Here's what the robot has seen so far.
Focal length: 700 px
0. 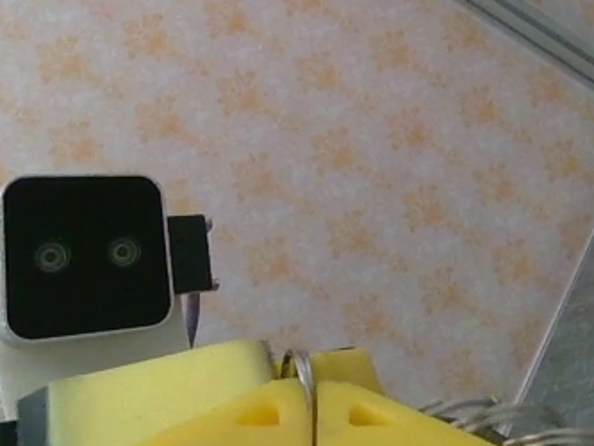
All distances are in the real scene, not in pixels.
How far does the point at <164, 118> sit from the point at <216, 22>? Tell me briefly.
It's about 126 mm.
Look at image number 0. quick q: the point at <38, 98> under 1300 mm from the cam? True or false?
true
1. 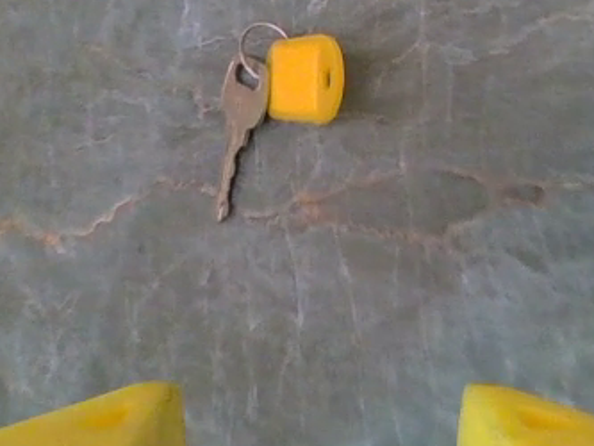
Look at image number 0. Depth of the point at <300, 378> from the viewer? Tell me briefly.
Approximately 93 mm.
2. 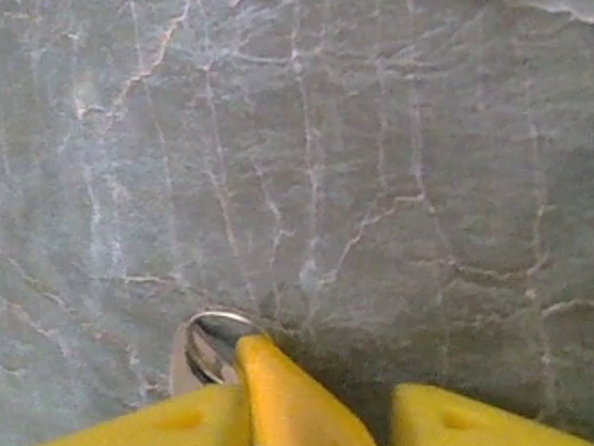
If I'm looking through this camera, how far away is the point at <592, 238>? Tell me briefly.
That's 75 mm.
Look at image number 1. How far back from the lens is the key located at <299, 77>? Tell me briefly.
Roughly 176 mm.
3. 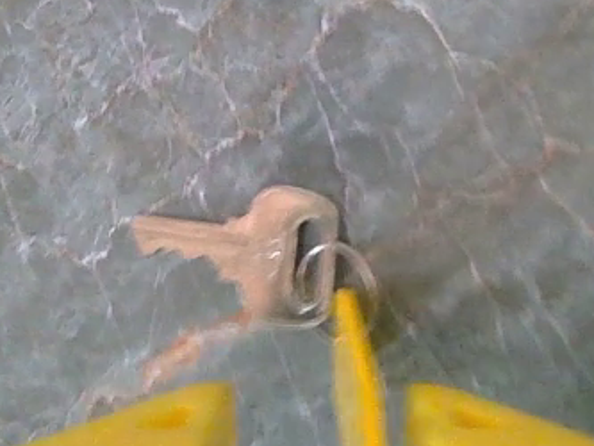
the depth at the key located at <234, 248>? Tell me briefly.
Estimated at 137 mm.
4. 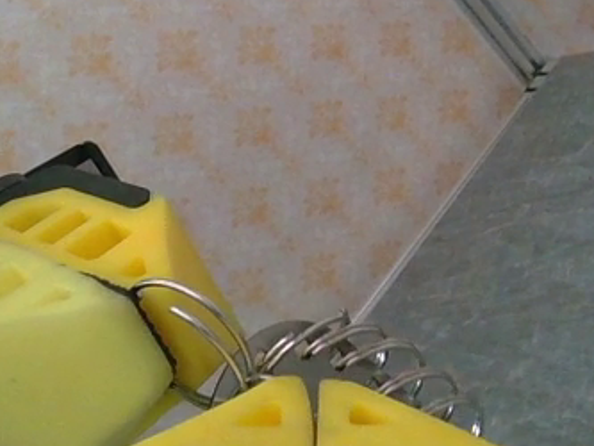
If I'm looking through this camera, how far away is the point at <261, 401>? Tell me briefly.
Roughly 86 mm from the viewpoint.
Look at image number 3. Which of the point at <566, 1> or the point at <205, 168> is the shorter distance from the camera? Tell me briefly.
Should be the point at <566, 1>.
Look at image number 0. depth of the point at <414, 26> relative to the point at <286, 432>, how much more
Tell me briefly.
The point at <414, 26> is 734 mm farther back.
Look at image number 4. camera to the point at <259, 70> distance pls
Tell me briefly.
Somewhere near 810 mm.
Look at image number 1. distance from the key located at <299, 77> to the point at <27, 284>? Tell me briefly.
The distance is about 207 mm.
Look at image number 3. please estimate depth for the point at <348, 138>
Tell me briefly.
Depth: 119 mm.
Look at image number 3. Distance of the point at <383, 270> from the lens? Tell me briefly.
Around 118 mm.
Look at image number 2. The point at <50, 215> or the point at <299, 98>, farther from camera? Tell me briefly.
The point at <50, 215>.
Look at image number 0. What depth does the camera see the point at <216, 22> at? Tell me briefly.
About 777 mm.
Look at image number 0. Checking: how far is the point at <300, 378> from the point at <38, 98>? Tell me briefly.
Best guess: 722 mm.
